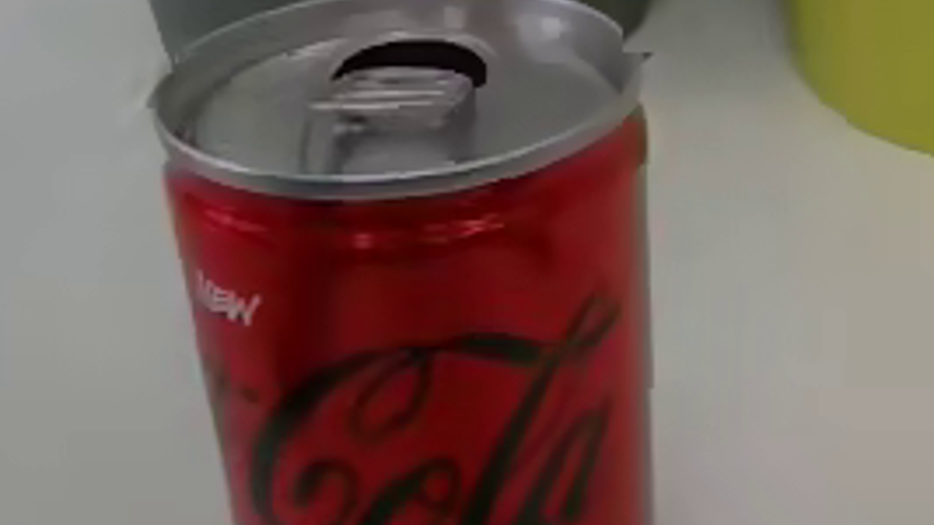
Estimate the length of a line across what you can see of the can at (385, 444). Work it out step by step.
True size ≈ 4.6 cm
Edges: (225, 471), (646, 401)
Size in pixels = √((646 - 225)² + (471 - 401)²) = 427 px
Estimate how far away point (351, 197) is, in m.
0.121
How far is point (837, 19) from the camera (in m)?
0.360
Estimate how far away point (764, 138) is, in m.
0.364
